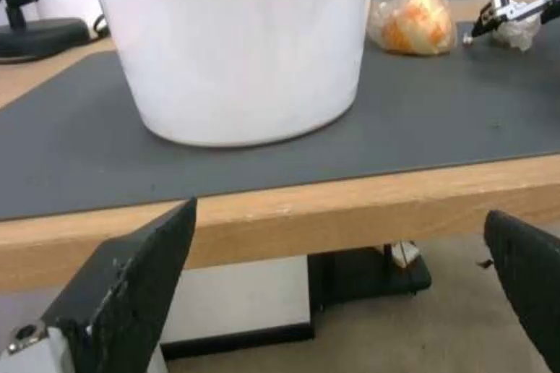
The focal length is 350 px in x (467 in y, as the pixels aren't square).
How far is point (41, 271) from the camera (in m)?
0.20
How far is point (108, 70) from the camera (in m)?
0.46
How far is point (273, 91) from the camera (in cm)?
23.6
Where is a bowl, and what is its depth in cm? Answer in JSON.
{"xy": [240, 50], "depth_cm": 22.0}
